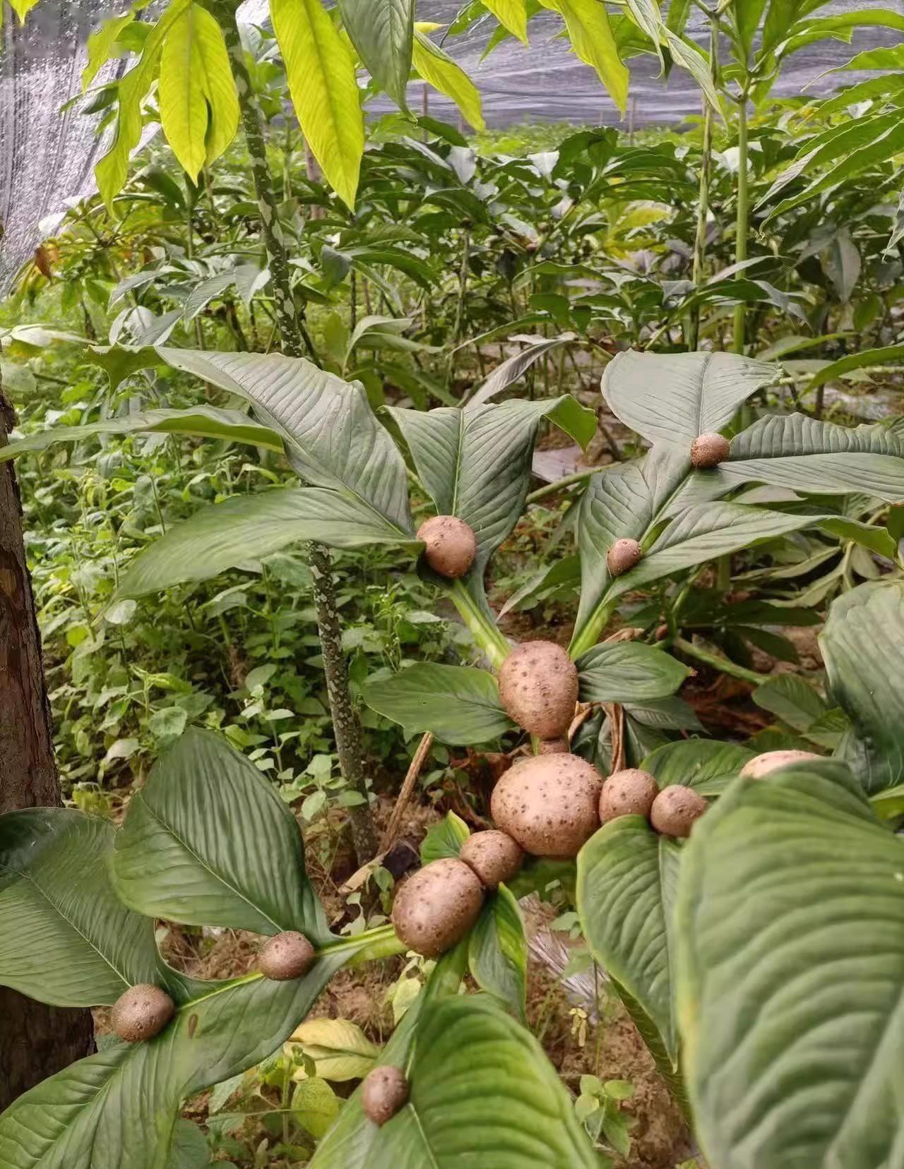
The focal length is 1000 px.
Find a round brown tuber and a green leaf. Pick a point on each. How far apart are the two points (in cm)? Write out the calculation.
Round brown tuber: pixel (549, 805), depth: about 35.5 cm
Green leaf: pixel (253, 536), depth: about 38.2 cm
Difference in the image plane: about 14.7 cm
Depth difference = 38.2 - 35.5 = 2.7 cm
Distance = sqrt(difference in the image plane^2 + depth difference^2) = sqrt(14.7^2 + 2.7^2) = 14.9 cm
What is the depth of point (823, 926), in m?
0.246
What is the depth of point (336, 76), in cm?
55.0
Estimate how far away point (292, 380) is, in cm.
49.2
